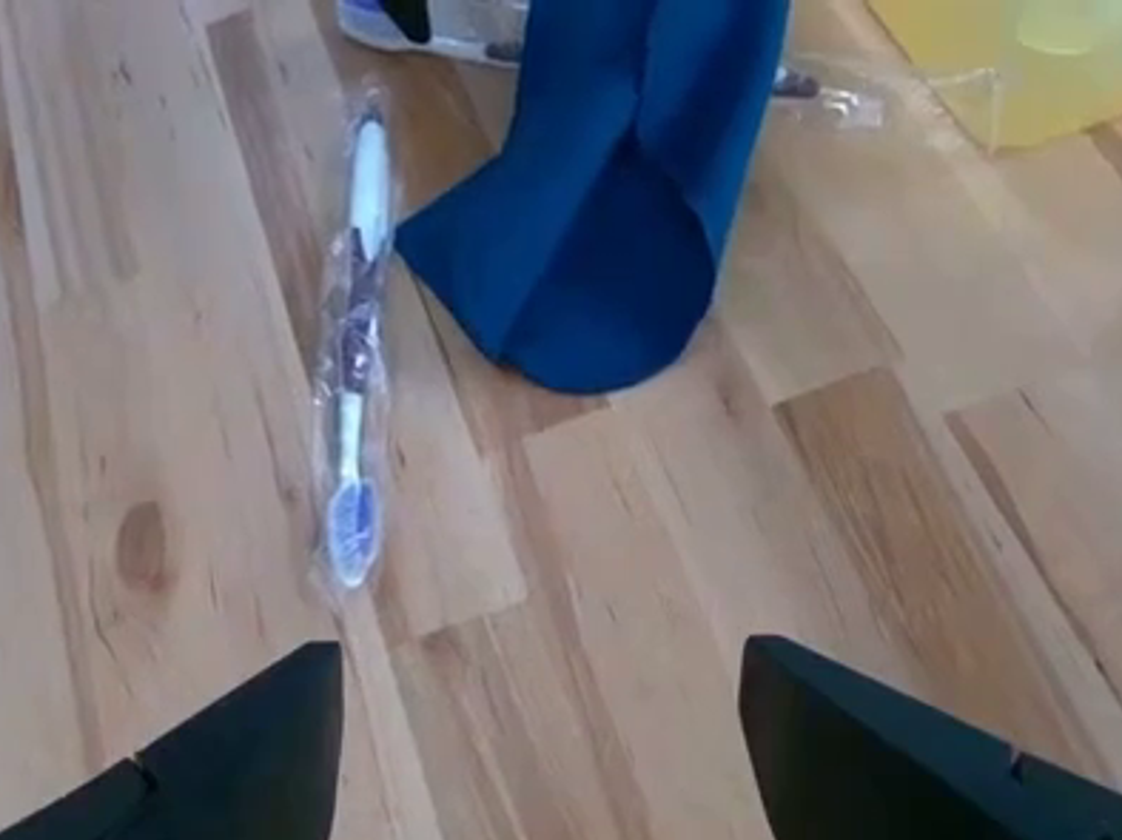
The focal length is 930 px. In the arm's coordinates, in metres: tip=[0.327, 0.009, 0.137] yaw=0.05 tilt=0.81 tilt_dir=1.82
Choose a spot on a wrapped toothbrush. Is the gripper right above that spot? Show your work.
Wrapped toothbrush: at (354, 402)
Going straight down, the gripper lands at: (625, 814)
Offset right in the picture ≈ -0.077 m
Offset up in the picture ≈ 0.125 m
Picture right, in the arm's axes = (cos(yaw), sin(yaw)) = (cos(0.05), sin(0.05)) = (0.999, 0.050)
Picture up, in the arm's axes = (-sin(yaw), cos(yaw)) = (-0.050, 0.999)
Move = offset right × picture right + offset up × picture up = -0.077 × (0.999, 0.050) + 0.125 × (-0.050, 0.999) = (-0.083, 0.121) m
New position = tip + move = (0.327, 0.009) + (-0.083, 0.121) = (0.244, 0.130) m
Distance to move = √((-0.083)² + 0.121²) = 0.147 m
Lined up (within 0.02 m)? 0.147 ≥ 0.02, so no
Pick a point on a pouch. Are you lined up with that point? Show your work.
Pouch: at (610, 200)
Going straight down, the gripper lands at: (625, 814)
Offset right in the picture ≈ 0.007 m
Offset up in the picture ≈ 0.187 m
Picture right, in the arm's axes = (cos(yaw), sin(yaw)) = (cos(0.05), sin(0.05)) = (0.999, 0.050)
Picture up, in the arm's axes = (-sin(yaw), cos(yaw)) = (-0.050, 0.999)
Move = offset right × picture right + offset up × picture up = 0.007 × (0.999, 0.050) + 0.187 × (-0.050, 0.999) = (-0.002, 0.187) m
New position = tip + move = (0.327, 0.009) + (-0.002, 0.187) = (0.325, 0.196) m
Distance to move = √((-0.002)² + 0.187²) = 0.187 m
Lined up (within 0.02 m)? 0.187 ≥ 0.02, so no
